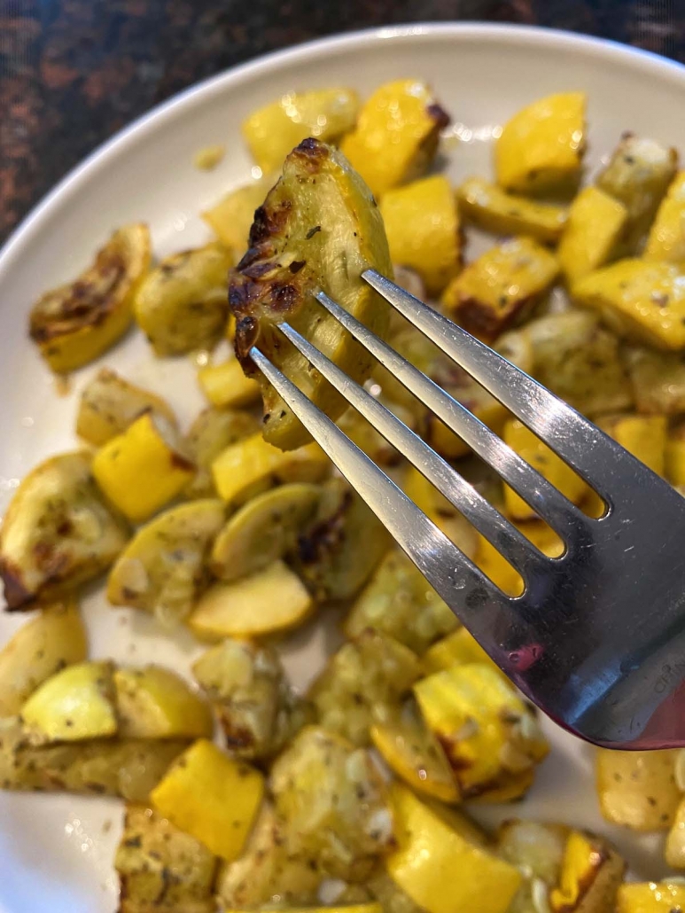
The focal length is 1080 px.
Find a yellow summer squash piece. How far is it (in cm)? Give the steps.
Pixel: (305, 268)
Endpoints: (286, 448), (327, 147)
Size in the image = sqrt((327 - 286)^2 + (448 - 147)^2) = 304 px
Real size: about 4.0 cm
Distance from the camera = focal length * real size / size in the image = 1080 * 4.0 / 304 = 14.2 cm
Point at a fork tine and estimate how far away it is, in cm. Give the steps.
Pixel: (393, 509)
Endpoints: (250, 350), (486, 629)
Size in the image = sqrt((486 - 250)^2 + (629 - 350)^2) = 365 px
Real size: about 4.4 cm
Distance from the camera = focal length * real size / size in the image = 1080 * 4.4 / 365 = 13.0 cm
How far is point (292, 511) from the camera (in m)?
0.19
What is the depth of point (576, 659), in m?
0.13
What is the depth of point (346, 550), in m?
0.19
